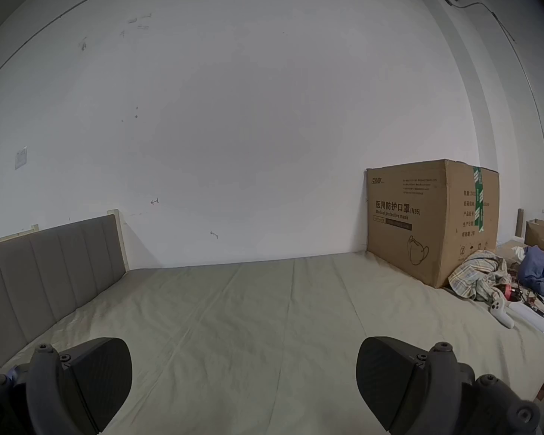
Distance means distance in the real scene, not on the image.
range pixel <123, 189> to pixel <260, 125> ... 891mm
pixel <159, 63> distance from viewpoint ... 979mm
range to pixel <260, 125> ... 1110mm
pixel <219, 378> range from camera ... 351mm
